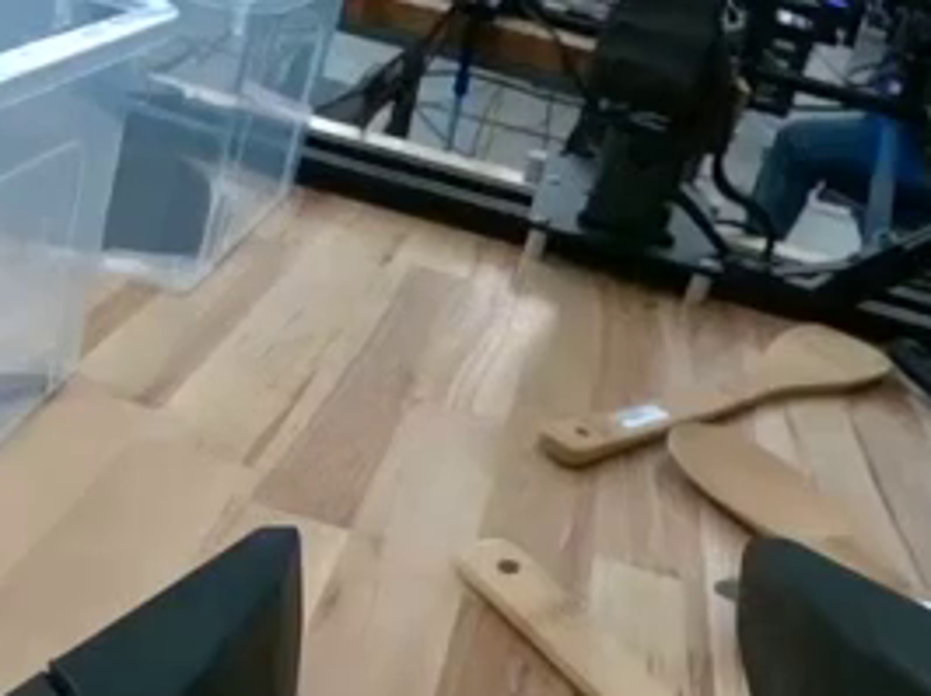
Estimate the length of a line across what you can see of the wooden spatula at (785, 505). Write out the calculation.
Physical span ≈ 13.6 cm
Edge pixels: (673, 430), (909, 588)
Span in the image = √((909 - 673)² + (588 - 430)²) = 284 px
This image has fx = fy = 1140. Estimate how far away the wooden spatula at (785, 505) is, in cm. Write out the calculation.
Distance from the camera = focal length · physical span / span in the image = 1140 · 13.6 / 284 = 54.6 cm
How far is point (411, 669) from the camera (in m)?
0.374
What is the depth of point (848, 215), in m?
2.142
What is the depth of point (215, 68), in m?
0.554
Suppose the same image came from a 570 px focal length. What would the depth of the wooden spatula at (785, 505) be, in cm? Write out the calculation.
Distance from the camera = focal length · physical span / span in the image = 570 · 13.6 / 284 = 27.3 cm
